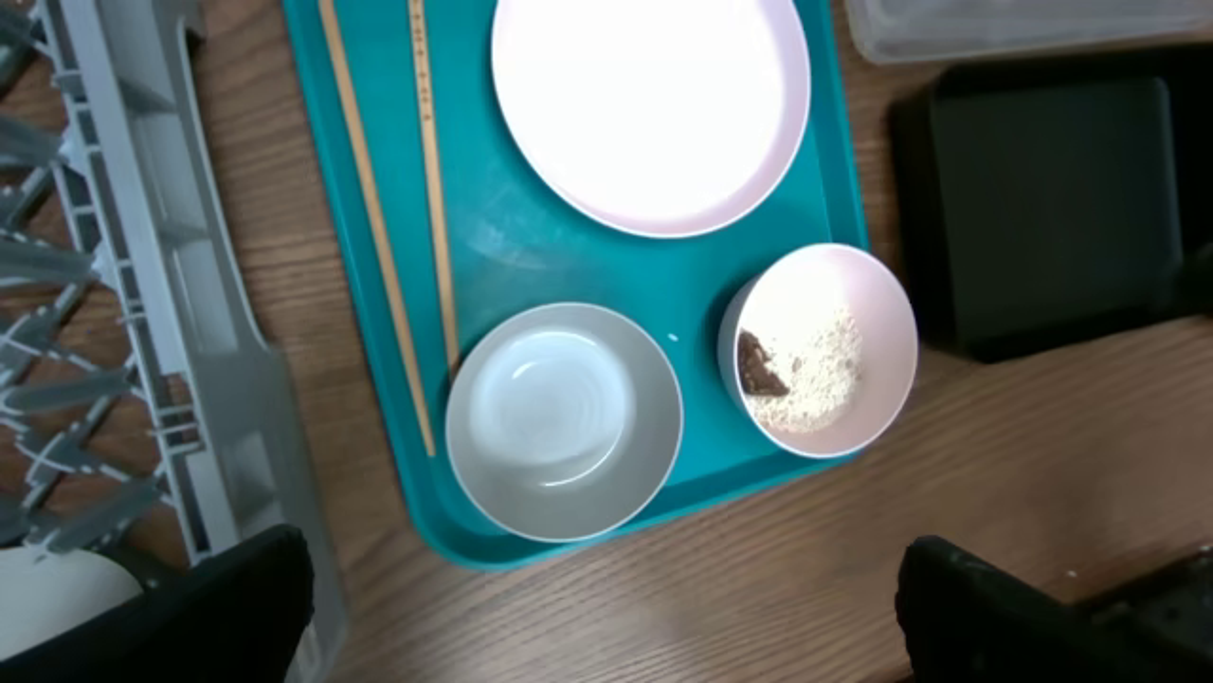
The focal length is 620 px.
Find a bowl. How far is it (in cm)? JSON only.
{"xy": [565, 397], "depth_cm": 34.9}
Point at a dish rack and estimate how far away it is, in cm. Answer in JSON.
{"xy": [124, 162], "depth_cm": 20.7}
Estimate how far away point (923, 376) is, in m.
0.422
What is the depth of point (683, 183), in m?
0.362
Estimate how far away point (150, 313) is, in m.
0.211
